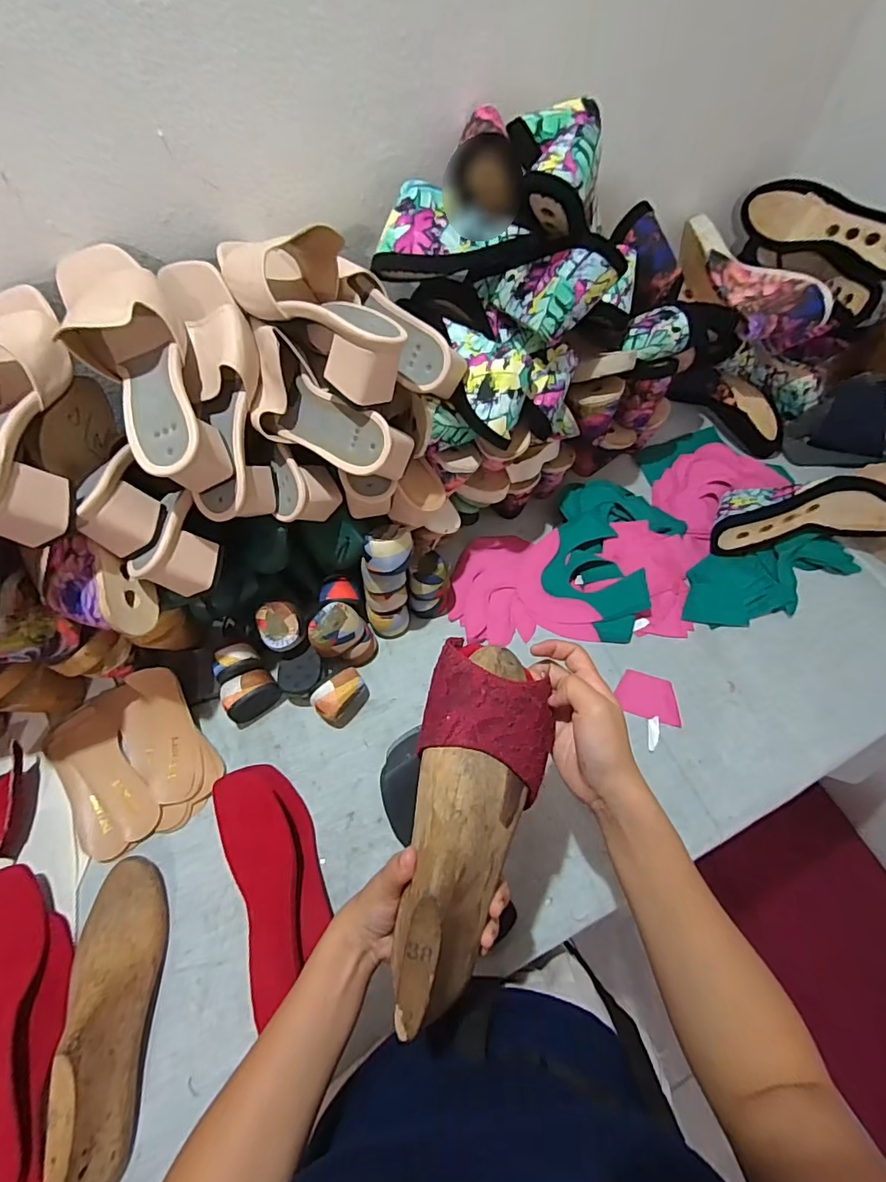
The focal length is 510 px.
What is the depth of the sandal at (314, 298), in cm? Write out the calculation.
Edges: (267, 240), (377, 406)
Physical size ≈ 17.9 cm
Size in the image = √((377 - 267)² + (406 - 240)²) = 199 px
Depth = focal length · physical size / size in the image = 510 · 17.9 / 199 = 45.9 cm
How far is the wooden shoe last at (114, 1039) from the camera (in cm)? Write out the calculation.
Edges: (134, 856), (79, 1181)
Physical size ≈ 28.4 cm
Size in the image = √((134 - 79)² + (1181 - 856)²) = 330 px
Depth = focal length · physical size / size in the image = 510 · 28.4 / 330 = 43.9 cm
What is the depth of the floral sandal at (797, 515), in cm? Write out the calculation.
Edges: (714, 524), (885, 503)
Physical size ≈ 22.4 cm
Size in the image = √((885 - 714)² + (524 - 503)²) = 172 px
Depth = focal length · physical size / size in the image = 510 · 22.4 / 172 = 66.4 cm
